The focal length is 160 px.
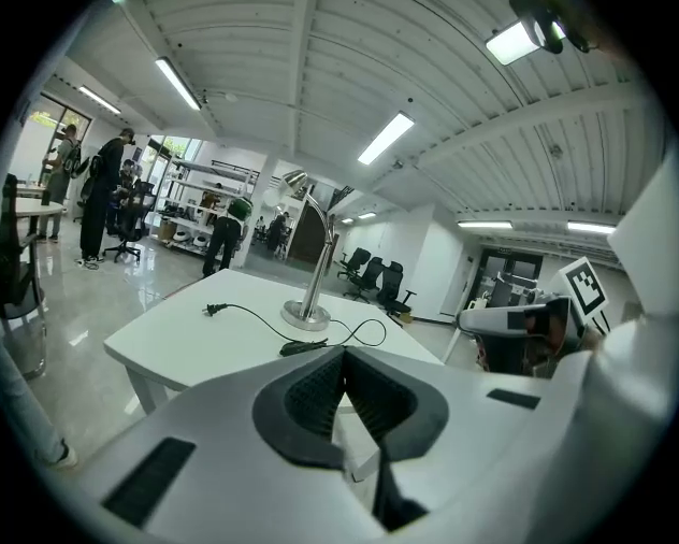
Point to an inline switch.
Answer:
(304, 347)

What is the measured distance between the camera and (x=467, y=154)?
161.7cm

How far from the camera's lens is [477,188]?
2.216 m

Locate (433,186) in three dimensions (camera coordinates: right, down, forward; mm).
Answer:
(1899, -1729, 2777)

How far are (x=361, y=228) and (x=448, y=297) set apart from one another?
3.428 metres

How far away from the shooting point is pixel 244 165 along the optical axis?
3291mm

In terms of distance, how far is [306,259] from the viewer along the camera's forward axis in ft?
17.115

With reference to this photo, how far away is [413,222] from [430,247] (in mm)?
815

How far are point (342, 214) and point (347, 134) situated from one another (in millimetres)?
3182

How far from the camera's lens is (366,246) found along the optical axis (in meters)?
5.162

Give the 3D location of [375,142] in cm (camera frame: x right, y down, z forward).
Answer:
(45.3, -164.6, 170.4)

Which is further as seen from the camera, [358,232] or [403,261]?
[358,232]

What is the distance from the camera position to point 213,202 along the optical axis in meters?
2.627

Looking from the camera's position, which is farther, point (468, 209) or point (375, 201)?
point (375, 201)

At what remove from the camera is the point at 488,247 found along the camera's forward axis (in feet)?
12.255

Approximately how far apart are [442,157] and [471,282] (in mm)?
3822

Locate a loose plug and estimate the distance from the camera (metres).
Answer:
(215, 311), 0.333 metres

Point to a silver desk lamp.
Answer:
(316,284)

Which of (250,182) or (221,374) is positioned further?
(250,182)

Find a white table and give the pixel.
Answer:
(178, 341)

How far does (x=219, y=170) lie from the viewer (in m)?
2.540
